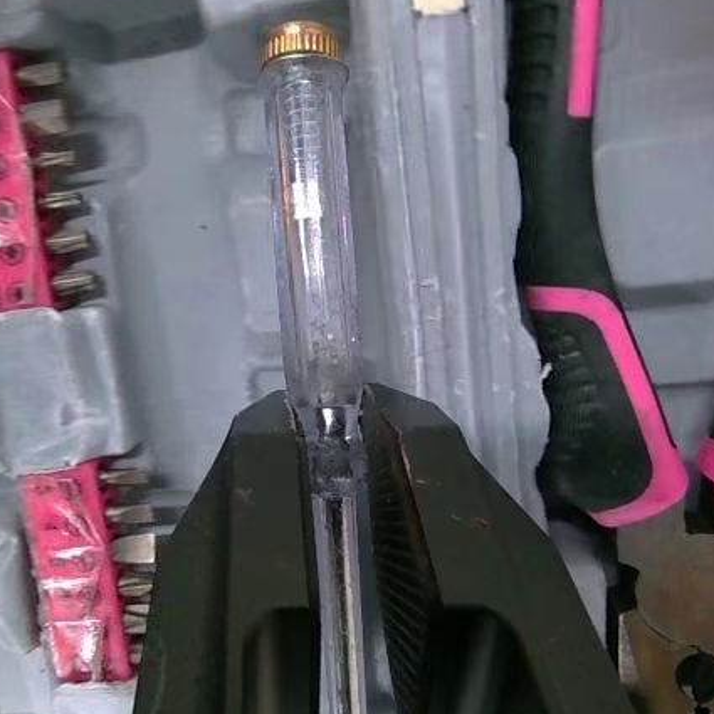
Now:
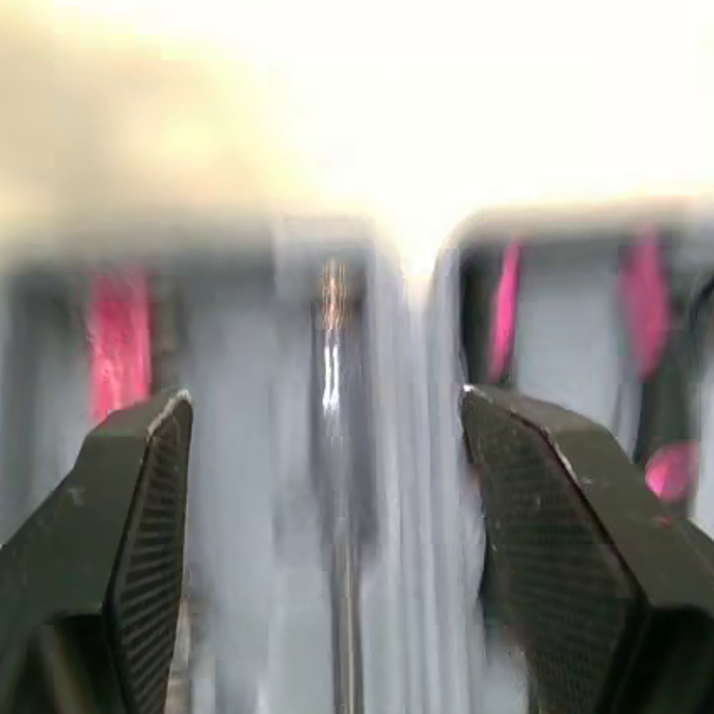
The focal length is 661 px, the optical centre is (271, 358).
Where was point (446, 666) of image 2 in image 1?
hidden
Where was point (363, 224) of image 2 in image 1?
out of view
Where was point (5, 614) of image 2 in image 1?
on the gripper
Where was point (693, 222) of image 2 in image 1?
out of view
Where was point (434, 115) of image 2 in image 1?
out of view
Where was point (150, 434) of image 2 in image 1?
on the gripper
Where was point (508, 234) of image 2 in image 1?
out of view
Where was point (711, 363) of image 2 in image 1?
out of view
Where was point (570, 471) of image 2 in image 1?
on the gripper
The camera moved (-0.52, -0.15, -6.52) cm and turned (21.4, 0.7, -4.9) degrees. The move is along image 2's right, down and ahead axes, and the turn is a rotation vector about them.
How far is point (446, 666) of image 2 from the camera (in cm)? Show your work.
In image 1: hidden, so can't triangulate
Depth ≈ 15.9 cm
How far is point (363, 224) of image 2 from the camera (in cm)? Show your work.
In image 1: out of view, so can't triangulate
Depth ≈ 19.6 cm
